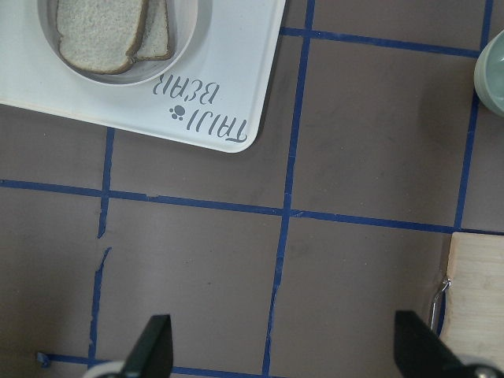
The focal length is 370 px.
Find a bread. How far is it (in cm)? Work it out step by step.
Position in the image: (100, 31)
Edge pixels: (61, 37), (142, 37)
Size in the image = 142 - 61 = 81 px
Real size ≈ 10.1 cm
Depth = focal length × real size / size in the image = 370 × 10.1 / 81 = 46.1 cm
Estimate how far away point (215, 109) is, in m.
0.483
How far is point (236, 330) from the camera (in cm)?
51.0
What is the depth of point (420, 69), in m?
0.484
